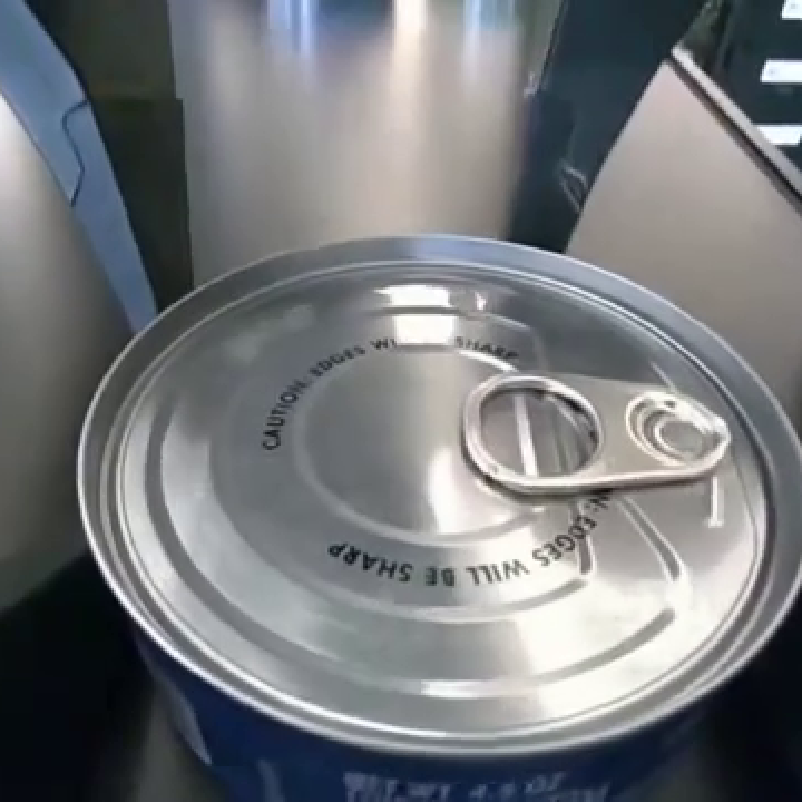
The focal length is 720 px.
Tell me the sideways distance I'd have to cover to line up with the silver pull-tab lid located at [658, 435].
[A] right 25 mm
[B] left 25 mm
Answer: A
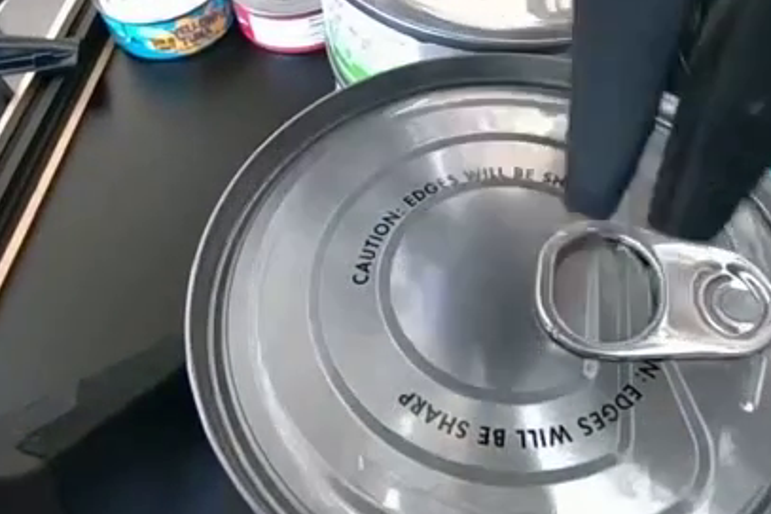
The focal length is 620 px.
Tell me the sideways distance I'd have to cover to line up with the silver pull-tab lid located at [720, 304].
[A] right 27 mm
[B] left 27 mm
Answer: A
